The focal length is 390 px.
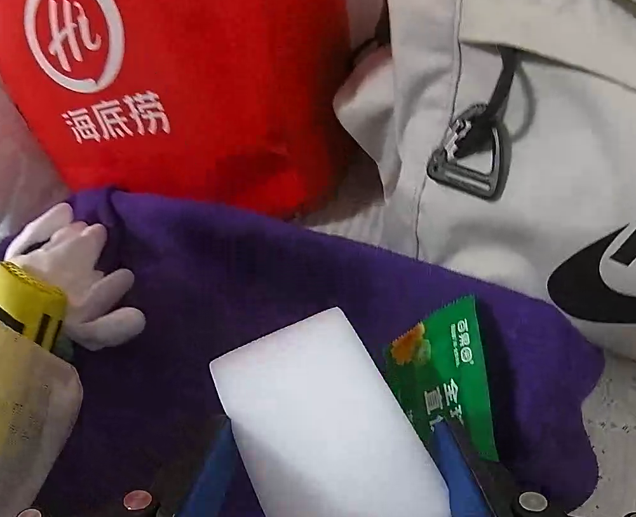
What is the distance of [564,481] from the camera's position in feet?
0.33

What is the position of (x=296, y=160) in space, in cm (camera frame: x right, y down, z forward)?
(-1.2, -5.3, 20.7)

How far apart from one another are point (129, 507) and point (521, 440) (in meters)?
0.12

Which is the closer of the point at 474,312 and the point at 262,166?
the point at 474,312

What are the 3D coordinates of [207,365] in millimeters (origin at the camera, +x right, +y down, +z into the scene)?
(-56, 52, 185)

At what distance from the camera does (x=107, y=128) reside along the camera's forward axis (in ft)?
0.70

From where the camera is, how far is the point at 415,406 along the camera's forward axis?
0.475 feet

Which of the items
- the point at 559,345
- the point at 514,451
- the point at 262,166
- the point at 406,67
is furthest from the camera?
the point at 262,166

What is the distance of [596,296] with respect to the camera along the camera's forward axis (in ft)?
0.44

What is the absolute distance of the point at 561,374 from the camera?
0.419 feet

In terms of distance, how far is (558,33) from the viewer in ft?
0.37

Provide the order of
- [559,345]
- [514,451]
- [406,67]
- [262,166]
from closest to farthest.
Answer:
[514,451] → [559,345] → [406,67] → [262,166]

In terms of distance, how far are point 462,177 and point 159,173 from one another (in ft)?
0.59

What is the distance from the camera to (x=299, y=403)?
10.9 centimetres

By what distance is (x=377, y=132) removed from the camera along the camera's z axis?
19.6 centimetres

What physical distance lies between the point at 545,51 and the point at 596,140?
39 millimetres

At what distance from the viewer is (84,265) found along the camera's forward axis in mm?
207

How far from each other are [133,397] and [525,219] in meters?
0.20

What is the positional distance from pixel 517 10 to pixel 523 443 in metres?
0.17

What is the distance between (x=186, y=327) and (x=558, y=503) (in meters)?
0.19

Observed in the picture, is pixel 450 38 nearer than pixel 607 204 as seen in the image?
No

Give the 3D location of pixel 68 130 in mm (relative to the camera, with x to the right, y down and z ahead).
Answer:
(-173, -97, 224)
